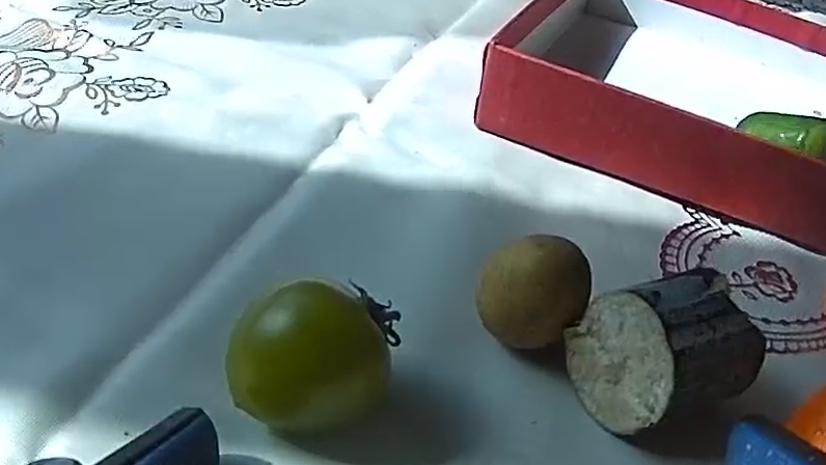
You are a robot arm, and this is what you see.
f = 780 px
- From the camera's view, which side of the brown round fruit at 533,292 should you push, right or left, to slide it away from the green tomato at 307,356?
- Left.
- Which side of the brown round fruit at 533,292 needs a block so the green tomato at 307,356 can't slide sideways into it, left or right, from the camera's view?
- Left.
